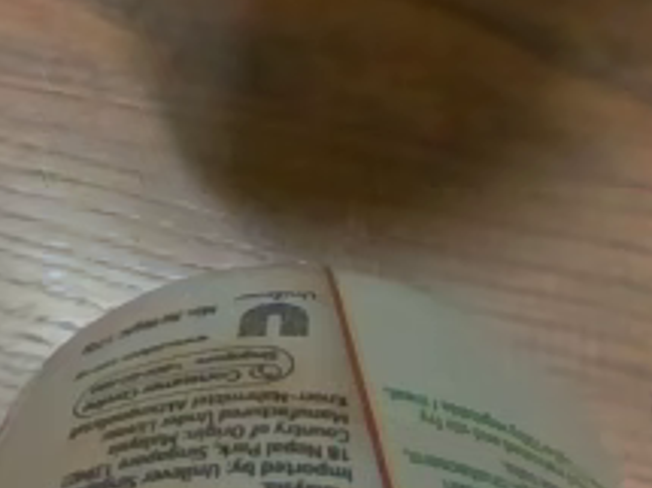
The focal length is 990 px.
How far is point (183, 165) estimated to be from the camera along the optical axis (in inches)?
6.50

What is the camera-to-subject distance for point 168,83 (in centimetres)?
16.2

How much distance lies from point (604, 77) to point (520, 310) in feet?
0.132

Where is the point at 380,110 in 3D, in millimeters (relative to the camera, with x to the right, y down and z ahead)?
(8, -21, 163)

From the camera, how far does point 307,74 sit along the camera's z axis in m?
0.162

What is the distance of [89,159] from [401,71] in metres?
0.053

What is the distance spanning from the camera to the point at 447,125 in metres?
0.164

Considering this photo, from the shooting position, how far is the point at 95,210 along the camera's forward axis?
6.57 inches

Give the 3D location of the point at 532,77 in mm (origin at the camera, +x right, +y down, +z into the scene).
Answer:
(32, -26, 163)

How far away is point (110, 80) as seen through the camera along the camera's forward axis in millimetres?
162

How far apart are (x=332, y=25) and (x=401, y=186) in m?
0.028

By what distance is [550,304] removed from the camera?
0.564ft

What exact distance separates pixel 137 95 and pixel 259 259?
0.034m

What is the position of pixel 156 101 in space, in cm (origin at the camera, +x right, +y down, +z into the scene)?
(-2.8, -2.3, 16.3)

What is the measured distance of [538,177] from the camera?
6.56 inches

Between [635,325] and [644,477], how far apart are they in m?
0.030

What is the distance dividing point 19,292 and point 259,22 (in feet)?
0.204

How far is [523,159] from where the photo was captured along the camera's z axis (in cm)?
16.6
